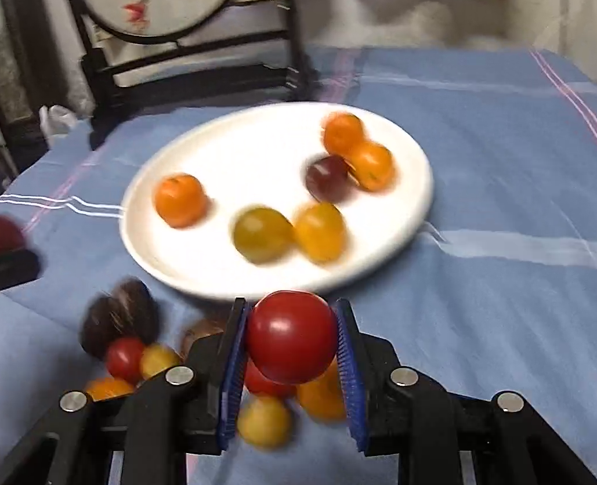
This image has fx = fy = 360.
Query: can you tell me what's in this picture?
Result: a gripper holds a shiny red round fruit or tomato over a blue cloth, with more small colorful ones lying below it and on a white plate.
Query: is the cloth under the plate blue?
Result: yes, the plate is sitting on a blue cloth.
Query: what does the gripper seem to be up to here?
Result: moving small tomatoes or fruits between the table and the plate
Query: The small red tomato at pixel [291, 335] or the plate at pixel [233, 149]: which one is nearer the camera?
Result: small red tomato
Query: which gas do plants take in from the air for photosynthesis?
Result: carbon dioxide
Query: Which would the camera see as farther away: the spot at pixel [203, 383] or the spot at pixel [76, 192]?
Result: spot at pixel [76, 192]
